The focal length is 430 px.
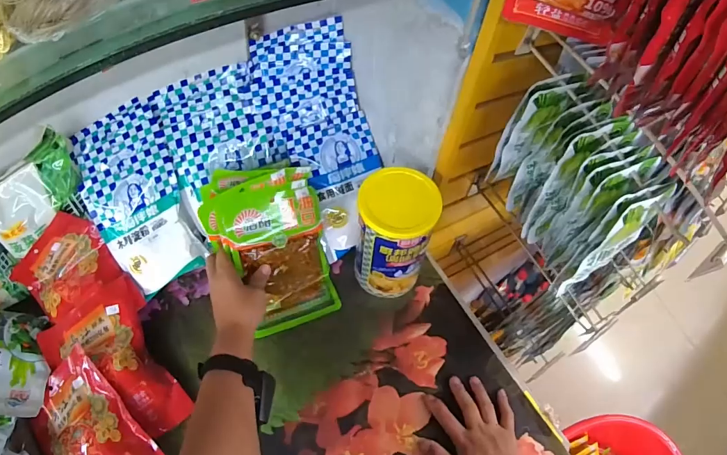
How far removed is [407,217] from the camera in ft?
1.671

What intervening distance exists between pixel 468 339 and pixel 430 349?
2.51 inches

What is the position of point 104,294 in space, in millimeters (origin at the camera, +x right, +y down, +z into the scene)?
(-395, 104, 557)

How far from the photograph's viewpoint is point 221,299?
52.4 cm

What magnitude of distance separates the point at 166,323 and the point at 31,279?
0.275m

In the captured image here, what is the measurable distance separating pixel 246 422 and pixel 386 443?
216 mm

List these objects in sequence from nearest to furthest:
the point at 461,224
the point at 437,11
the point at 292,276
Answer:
the point at 437,11, the point at 292,276, the point at 461,224

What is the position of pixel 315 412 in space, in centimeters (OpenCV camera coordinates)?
(-7.2, 25.3, 54.9)

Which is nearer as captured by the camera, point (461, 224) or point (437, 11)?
point (437, 11)

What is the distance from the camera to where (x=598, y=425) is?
80.4 cm

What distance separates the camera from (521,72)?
0.445 m

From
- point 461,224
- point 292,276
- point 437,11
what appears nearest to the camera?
point 437,11

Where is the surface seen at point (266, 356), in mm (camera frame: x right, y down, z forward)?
(-144, 186, 592)

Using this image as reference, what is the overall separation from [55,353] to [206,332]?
0.257 meters

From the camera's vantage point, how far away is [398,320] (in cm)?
63.3

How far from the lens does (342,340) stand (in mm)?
605

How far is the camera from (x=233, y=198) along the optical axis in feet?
1.858

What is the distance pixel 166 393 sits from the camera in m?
0.517

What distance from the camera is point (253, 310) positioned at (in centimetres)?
53.5

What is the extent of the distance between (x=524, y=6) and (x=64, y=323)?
73.3cm

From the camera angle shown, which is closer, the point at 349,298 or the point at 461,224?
the point at 349,298

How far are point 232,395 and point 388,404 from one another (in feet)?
0.765
